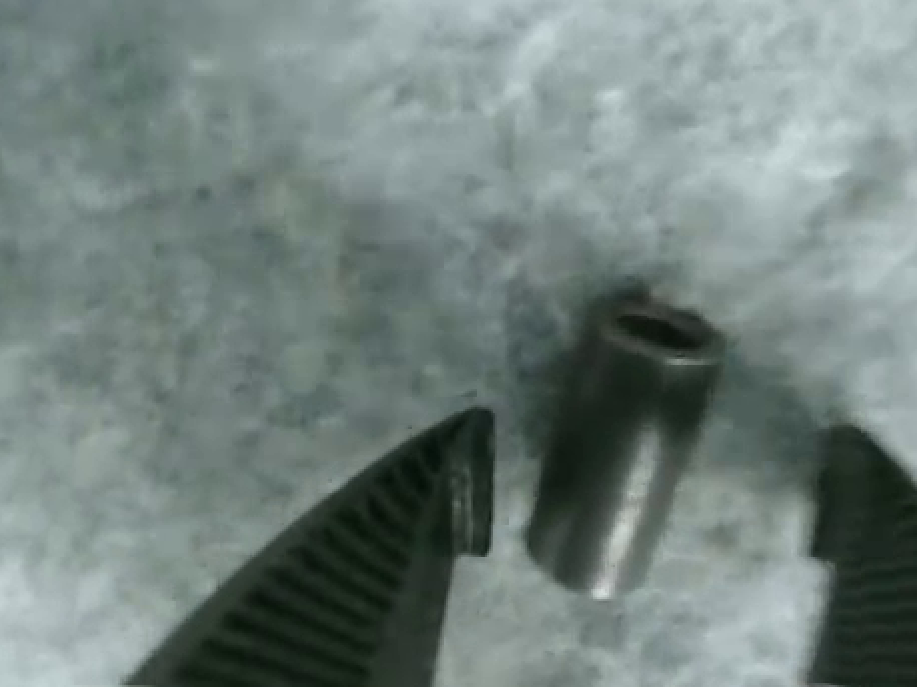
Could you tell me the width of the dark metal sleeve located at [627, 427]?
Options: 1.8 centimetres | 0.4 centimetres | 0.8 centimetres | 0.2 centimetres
1.8 centimetres
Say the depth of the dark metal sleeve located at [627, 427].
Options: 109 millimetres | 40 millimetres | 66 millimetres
109 millimetres
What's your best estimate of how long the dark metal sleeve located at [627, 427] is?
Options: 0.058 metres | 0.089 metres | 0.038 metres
0.038 metres
